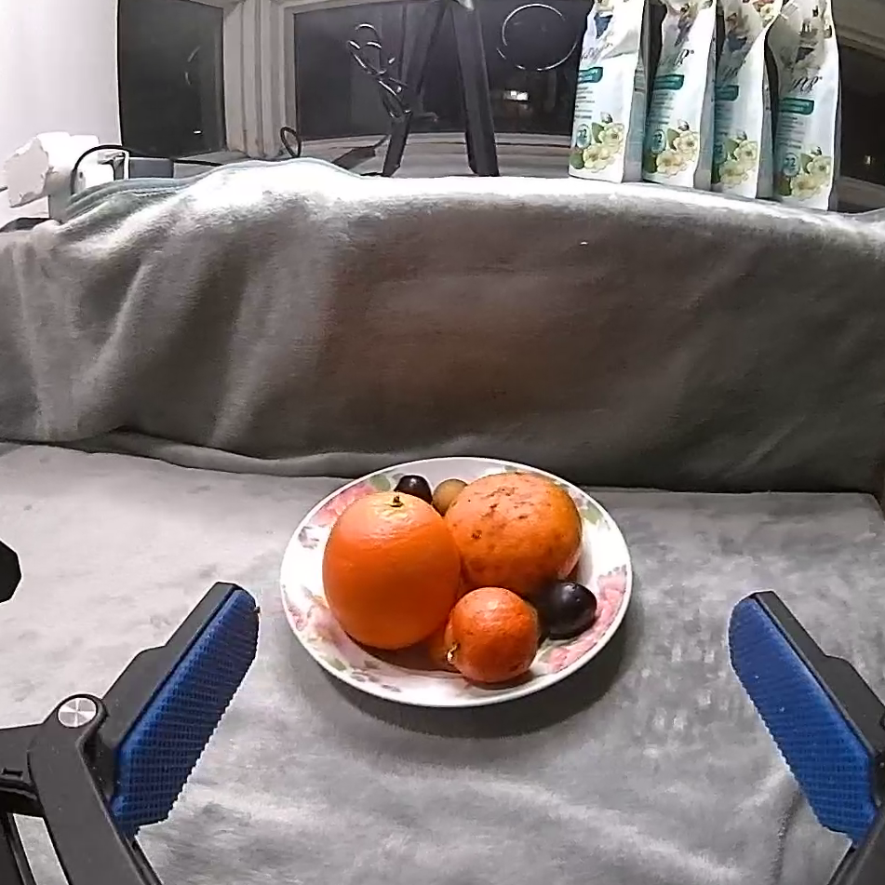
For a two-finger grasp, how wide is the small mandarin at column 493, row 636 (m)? It measures about 0.039 m.
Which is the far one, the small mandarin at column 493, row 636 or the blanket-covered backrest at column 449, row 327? The blanket-covered backrest is deeper.
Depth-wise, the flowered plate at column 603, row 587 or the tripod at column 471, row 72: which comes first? The flowered plate is the nearer one.
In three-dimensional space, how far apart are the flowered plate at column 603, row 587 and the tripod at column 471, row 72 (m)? Approximately 0.351 m.
